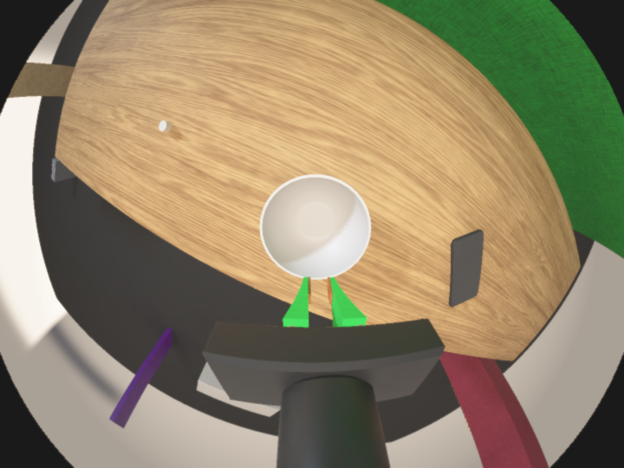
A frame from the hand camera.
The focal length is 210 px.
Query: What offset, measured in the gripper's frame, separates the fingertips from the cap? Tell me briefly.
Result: Looks like 22.6 centimeters left, 16.5 centimeters up and 13.6 centimeters forward.
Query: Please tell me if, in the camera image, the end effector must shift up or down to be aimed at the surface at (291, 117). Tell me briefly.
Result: Up, in its own frame.
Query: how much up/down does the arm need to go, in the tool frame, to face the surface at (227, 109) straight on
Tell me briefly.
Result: Nudge it 17.2 centimeters up.
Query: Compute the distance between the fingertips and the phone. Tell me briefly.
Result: Something like 31.0 centimeters.
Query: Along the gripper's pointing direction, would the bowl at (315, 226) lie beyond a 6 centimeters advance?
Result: yes
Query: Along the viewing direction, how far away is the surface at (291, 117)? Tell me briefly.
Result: That's 24.2 centimeters.
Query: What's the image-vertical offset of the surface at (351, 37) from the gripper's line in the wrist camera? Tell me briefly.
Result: Move 28.1 centimeters up.
